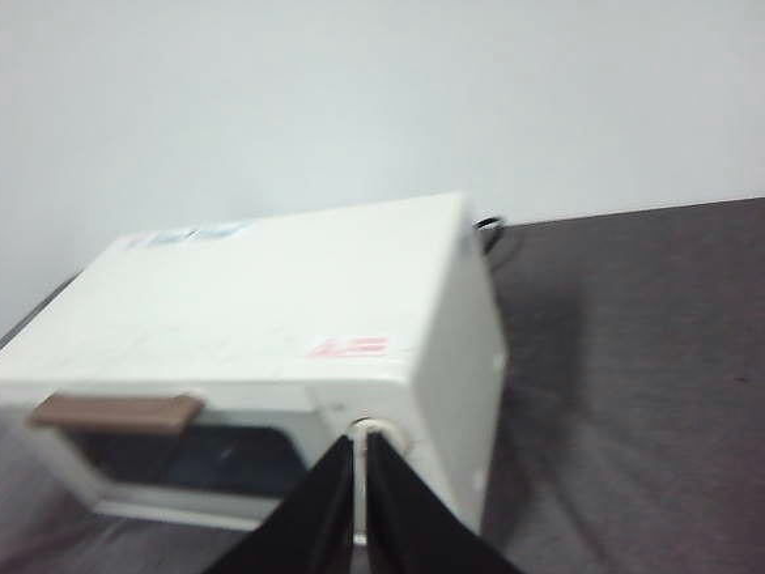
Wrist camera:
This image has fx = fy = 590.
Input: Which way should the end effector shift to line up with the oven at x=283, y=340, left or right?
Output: left
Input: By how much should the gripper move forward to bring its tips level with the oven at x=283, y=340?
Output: ~9 inches
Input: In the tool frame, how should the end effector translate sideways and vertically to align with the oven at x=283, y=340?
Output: left 2 inches / down 3 inches
